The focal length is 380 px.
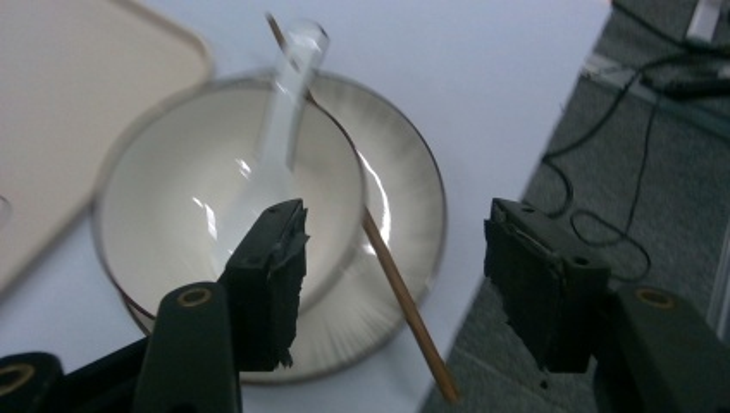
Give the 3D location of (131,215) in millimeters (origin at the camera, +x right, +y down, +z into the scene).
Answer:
(-107, 5, 172)

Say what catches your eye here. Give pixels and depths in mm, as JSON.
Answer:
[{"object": "spoon", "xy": [281, 110], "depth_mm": 179}, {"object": "chopstick", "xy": [396, 279], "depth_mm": 187}, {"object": "glossy bowl", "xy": [216, 214], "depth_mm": 198}, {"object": "plate", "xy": [405, 233], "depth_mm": 221}]

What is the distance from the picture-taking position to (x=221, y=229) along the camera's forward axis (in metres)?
0.196

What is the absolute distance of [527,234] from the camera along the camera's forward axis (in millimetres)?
82

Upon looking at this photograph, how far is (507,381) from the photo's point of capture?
32.41 inches

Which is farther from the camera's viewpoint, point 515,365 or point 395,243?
point 515,365

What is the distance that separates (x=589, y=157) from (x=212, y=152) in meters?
1.120

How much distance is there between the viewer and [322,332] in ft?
0.650

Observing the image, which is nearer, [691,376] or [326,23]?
[691,376]

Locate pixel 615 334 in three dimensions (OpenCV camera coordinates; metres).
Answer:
(0.043, 0.022, 0.063)

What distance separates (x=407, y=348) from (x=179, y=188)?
148 millimetres

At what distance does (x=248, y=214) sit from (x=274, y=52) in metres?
0.150

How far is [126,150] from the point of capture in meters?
0.169

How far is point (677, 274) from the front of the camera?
943 millimetres

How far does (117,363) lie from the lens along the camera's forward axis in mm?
62

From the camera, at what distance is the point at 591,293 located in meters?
0.068

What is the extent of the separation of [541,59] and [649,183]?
0.986m

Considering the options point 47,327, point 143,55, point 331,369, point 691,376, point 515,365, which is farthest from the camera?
point 515,365
